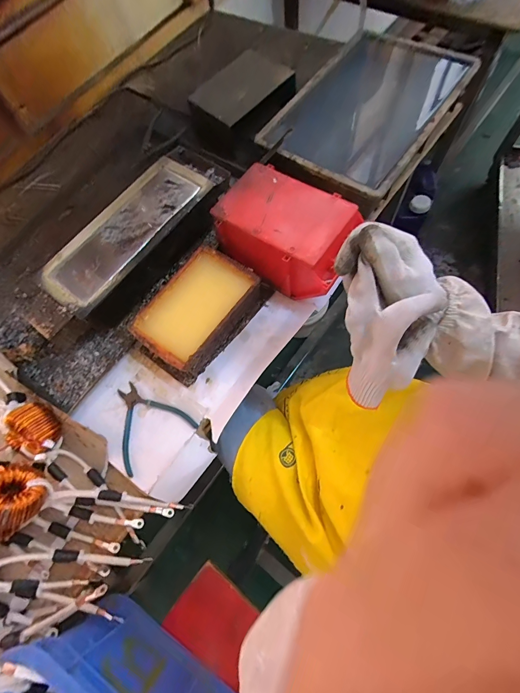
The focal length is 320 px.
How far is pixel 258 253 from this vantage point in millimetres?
543

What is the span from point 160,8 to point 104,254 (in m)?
0.826

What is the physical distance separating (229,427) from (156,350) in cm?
17.8

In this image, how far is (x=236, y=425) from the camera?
1.821 ft

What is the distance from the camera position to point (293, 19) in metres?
1.342

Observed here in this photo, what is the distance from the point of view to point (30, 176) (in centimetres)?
78.3

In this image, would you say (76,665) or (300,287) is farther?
(300,287)

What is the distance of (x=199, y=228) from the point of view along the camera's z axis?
2.115ft

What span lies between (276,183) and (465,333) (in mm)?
387

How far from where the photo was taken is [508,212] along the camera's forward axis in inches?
53.28

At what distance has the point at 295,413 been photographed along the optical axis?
52.5 centimetres

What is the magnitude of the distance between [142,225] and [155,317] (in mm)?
177

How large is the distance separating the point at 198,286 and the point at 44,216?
449 millimetres

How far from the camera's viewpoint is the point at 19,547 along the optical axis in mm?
490

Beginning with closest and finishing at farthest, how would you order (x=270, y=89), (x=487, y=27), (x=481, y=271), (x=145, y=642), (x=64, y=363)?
(x=145, y=642) → (x=64, y=363) → (x=270, y=89) → (x=487, y=27) → (x=481, y=271)

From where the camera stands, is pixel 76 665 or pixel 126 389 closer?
pixel 76 665

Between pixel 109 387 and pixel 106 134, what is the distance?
68.6 centimetres

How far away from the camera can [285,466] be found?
18.80 inches

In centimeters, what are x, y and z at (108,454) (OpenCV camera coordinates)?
(-24.2, 17.2, 51.9)

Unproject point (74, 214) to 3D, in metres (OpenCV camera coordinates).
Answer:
(-0.408, -0.291, 0.713)

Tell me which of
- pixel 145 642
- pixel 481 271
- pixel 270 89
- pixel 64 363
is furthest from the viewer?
pixel 481 271

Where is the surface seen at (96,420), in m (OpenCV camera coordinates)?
(-0.273, 0.123, 0.542)

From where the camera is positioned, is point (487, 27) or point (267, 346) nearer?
point (267, 346)
